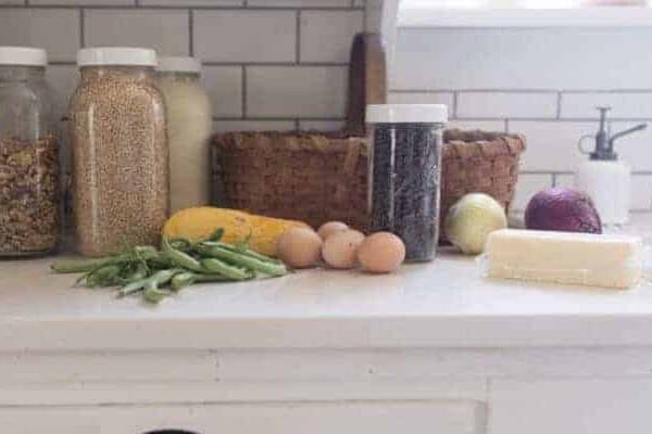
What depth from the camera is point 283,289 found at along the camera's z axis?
863mm

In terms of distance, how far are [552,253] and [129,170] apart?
1.69 ft

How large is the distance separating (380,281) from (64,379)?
0.35 metres

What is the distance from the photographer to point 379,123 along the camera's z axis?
97 centimetres

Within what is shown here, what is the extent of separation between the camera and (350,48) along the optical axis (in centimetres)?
132

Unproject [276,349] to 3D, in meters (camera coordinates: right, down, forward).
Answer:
(-0.05, 0.13, 0.77)

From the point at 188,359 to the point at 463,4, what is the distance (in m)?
0.88

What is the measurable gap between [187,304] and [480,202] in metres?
0.44

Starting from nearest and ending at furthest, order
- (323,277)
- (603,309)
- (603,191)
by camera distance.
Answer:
(603,309) → (323,277) → (603,191)

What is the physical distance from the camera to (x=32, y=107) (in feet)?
3.35

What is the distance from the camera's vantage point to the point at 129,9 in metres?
1.28

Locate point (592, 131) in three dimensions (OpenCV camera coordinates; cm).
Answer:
(47, -15, 140)

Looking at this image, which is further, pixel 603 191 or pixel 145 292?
pixel 603 191

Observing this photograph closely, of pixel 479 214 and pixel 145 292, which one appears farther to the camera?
pixel 479 214

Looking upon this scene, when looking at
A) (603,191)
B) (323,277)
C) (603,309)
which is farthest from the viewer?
(603,191)

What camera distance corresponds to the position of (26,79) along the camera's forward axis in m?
1.03

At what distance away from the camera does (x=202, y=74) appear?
1.30 m

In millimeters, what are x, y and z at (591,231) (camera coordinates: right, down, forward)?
(350, 19, 1044)

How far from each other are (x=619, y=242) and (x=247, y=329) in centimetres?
42

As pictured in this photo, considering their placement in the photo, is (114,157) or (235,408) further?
(114,157)

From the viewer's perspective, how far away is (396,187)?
98cm

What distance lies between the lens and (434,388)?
790mm

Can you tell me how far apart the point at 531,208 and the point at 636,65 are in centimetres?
47
